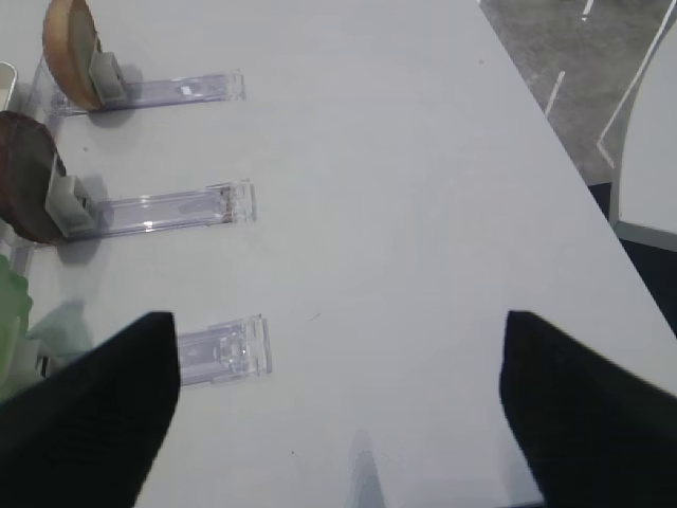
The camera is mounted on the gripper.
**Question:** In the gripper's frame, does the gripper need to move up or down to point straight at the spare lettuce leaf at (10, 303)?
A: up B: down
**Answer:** B

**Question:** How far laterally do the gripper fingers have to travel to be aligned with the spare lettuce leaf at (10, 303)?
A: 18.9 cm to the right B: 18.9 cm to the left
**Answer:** B

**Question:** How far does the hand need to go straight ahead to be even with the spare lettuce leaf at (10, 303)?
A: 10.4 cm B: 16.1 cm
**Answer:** B

